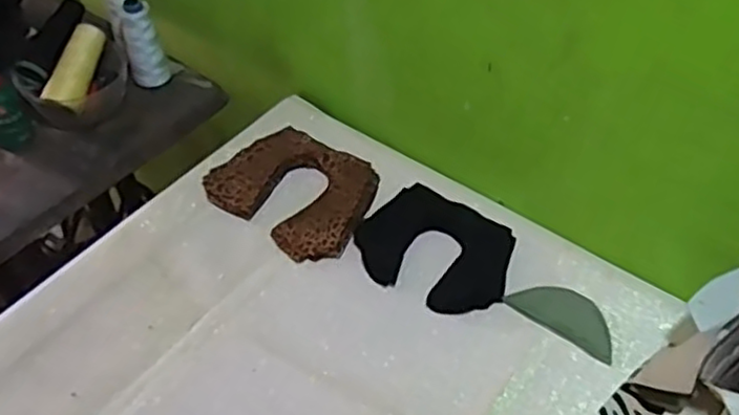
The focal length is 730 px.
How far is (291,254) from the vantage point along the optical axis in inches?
29.84

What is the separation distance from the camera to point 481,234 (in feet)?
2.493

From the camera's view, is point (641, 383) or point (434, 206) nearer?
point (641, 383)

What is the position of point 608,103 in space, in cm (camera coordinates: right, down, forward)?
(21.6, -9.4, 64.1)

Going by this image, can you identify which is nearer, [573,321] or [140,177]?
[573,321]

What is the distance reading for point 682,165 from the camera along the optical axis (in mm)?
630

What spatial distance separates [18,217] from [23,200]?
0.056 meters

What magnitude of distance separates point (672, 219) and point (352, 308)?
320mm

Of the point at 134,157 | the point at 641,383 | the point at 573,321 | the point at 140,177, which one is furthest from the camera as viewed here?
the point at 140,177

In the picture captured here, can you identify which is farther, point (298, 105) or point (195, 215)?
point (298, 105)

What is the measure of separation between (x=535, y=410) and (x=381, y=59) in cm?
38.9

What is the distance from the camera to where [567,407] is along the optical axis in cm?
64.3

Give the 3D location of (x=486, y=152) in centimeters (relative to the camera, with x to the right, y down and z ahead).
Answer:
(12.7, -6.0, 78.2)

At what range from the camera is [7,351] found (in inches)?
27.05

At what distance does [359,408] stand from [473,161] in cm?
30.2

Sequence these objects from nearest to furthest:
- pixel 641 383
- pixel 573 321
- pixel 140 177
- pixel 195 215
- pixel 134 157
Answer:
1. pixel 641 383
2. pixel 573 321
3. pixel 195 215
4. pixel 134 157
5. pixel 140 177

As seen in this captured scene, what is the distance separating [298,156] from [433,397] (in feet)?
1.030

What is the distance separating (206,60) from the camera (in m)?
1.040

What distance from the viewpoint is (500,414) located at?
0.642m

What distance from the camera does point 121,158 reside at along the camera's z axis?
85.7 centimetres

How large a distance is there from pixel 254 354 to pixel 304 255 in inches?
4.63

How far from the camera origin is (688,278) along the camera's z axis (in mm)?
693

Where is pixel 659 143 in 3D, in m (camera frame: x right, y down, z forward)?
(0.259, -0.058, 0.632)
